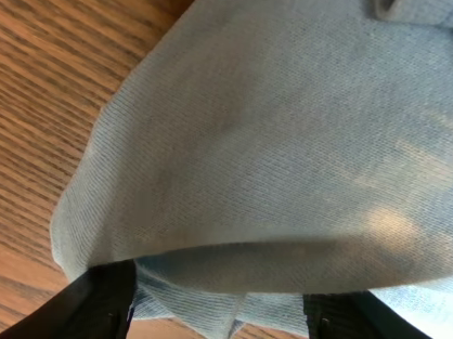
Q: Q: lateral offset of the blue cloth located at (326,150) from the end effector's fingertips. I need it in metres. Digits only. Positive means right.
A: 0.025
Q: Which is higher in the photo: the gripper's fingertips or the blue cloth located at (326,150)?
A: the blue cloth located at (326,150)
